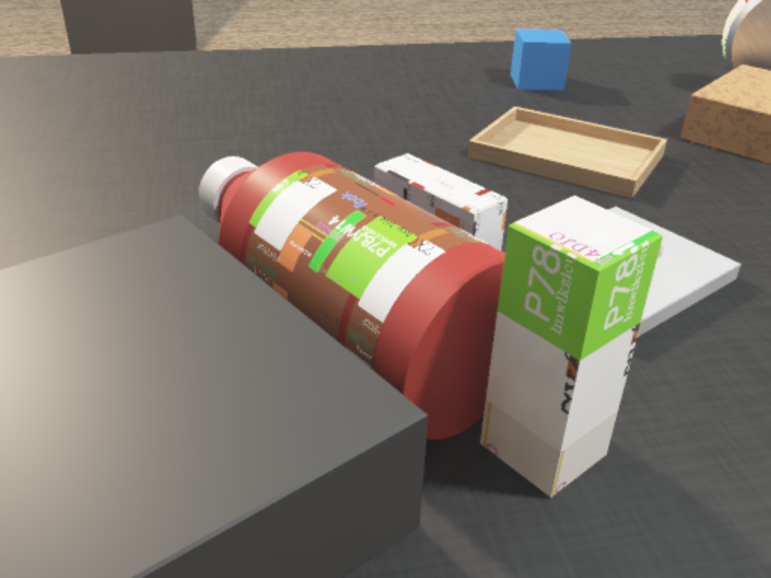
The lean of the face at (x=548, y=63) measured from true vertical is 0 deg.
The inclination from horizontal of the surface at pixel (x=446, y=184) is 0 deg.
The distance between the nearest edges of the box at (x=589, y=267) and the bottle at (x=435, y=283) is 0.8 centimeters.
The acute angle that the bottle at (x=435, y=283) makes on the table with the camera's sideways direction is 49 deg.
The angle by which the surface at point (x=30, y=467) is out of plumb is 90 deg.
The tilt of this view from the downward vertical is 57 deg.
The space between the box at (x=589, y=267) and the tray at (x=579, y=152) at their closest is 18.9 centimeters.
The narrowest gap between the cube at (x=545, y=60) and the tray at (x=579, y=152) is 6.8 centimeters.
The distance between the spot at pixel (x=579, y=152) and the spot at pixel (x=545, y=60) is 12.4 centimeters.
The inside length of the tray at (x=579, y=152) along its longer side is 9.4 centimeters.
